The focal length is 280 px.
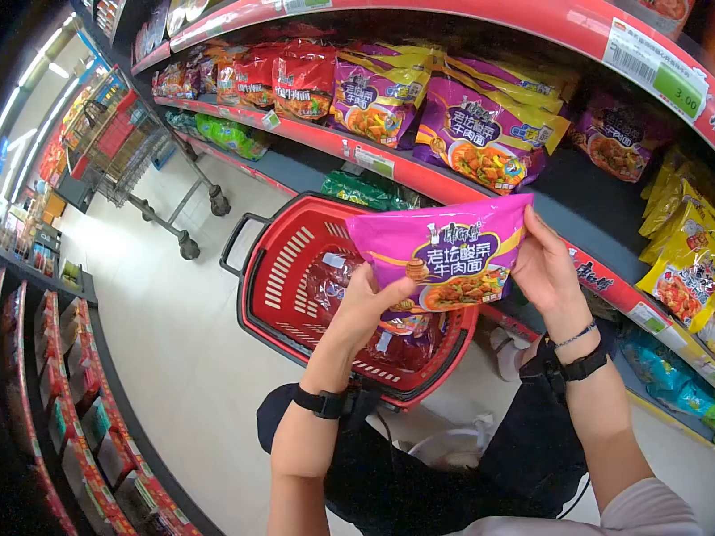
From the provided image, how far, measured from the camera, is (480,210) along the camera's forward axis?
0.779 ft

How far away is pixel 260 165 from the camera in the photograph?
35.94 inches

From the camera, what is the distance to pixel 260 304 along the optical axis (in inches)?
22.97

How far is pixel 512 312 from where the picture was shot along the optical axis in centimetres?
55.6

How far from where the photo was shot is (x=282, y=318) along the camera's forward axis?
638 mm

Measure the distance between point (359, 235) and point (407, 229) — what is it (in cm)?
4.6

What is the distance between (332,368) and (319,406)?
0.05m

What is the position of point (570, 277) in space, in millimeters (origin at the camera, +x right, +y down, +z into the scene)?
(225, 11, 229)

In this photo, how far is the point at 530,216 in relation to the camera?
238 mm

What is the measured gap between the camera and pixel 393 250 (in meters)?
0.27

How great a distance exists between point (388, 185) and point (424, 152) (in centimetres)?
21.0

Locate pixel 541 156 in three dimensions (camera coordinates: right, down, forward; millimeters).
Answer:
(235, -148, 278)

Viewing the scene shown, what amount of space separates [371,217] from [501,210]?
0.13 metres

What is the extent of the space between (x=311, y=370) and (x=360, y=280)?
12.0 cm

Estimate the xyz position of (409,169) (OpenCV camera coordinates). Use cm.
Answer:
(7.8, -15.4, 40.3)

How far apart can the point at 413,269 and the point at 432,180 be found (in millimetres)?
183

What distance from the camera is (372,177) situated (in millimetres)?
606

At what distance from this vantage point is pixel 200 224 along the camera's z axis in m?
1.13
